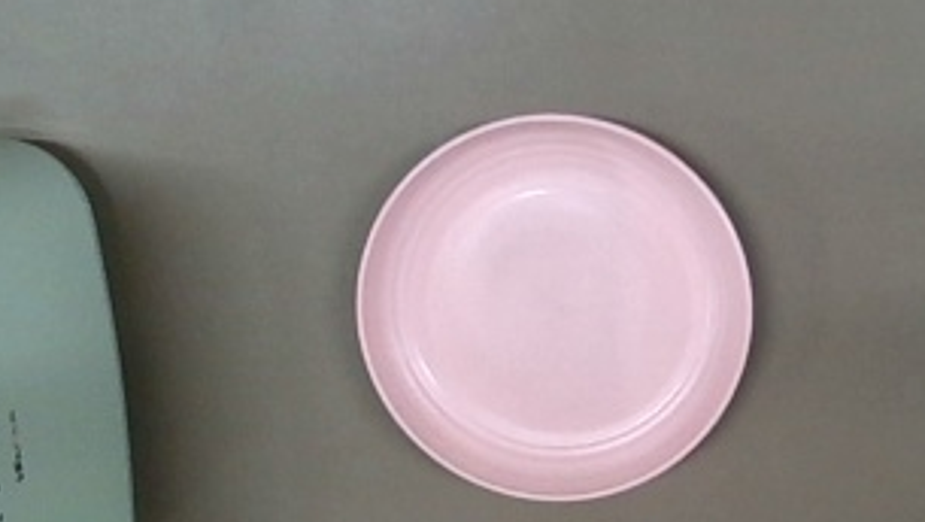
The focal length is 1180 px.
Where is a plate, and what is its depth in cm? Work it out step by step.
Position in the image: (556, 298)
Edge pixels: (359, 308), (750, 308)
Size in the image = 750 - 359 = 391 px
Physical size ≈ 19.8 cm
Depth = focal length · physical size / size in the image = 1180 · 19.8 / 391 = 59.8 cm
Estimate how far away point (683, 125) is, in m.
0.594
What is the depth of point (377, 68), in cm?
59.4
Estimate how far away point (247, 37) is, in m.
0.592
